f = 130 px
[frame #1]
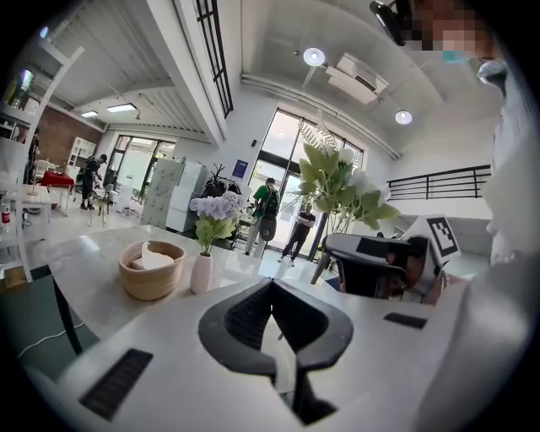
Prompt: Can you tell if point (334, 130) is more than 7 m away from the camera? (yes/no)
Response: No.

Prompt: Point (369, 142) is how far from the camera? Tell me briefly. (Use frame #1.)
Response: About 3.71 m from the camera.

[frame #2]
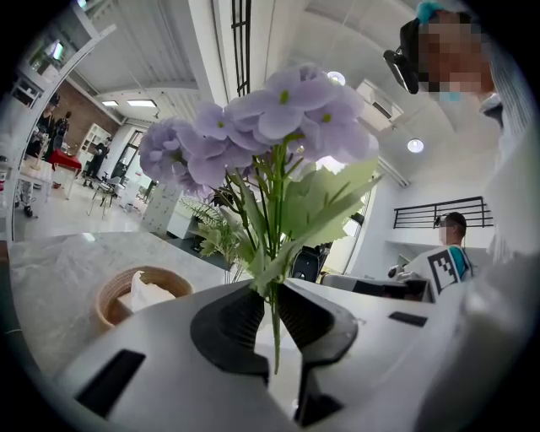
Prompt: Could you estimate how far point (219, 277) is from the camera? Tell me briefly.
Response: 0.52 m or so.

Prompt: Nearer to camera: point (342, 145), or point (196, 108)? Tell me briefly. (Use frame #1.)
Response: That would be point (196, 108).

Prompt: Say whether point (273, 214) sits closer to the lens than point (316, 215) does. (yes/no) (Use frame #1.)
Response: Yes.

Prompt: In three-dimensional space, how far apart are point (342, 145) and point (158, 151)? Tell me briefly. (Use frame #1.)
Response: Around 6.37 m.

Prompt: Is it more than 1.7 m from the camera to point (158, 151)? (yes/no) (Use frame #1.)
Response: Yes.

